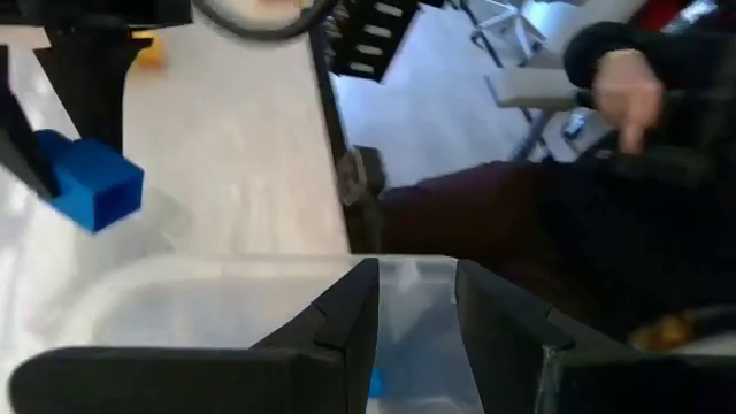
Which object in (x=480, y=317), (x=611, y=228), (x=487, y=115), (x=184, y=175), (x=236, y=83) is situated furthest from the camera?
(x=487, y=115)

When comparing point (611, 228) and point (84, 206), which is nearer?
point (84, 206)

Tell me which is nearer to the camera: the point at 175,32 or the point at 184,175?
the point at 184,175

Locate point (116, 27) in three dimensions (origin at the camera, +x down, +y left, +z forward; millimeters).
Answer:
(-101, 140, 203)

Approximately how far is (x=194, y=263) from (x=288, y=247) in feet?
0.247

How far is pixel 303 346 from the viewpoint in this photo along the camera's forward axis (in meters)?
0.059

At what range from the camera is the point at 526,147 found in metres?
0.943

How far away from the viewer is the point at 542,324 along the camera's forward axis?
65 millimetres

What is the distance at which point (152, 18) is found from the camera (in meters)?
0.220

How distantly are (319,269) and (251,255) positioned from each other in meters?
0.059

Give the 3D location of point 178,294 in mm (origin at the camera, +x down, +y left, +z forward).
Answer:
(63, 143, 275)

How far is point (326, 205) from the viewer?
0.365 metres

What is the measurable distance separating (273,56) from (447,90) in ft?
5.644

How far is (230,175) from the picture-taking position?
342 millimetres

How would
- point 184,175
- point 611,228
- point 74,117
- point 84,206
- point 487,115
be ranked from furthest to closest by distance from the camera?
1. point 487,115
2. point 611,228
3. point 184,175
4. point 74,117
5. point 84,206

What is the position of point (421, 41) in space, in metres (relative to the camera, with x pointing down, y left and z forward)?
(-0.982, -0.290, 2.158)

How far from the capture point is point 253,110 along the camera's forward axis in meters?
0.390

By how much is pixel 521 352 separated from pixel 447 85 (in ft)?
6.980

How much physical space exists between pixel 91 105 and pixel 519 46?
9.462 feet

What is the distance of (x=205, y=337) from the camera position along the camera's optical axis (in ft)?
0.878

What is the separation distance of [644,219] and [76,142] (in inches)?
24.75

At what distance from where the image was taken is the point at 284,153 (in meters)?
0.377
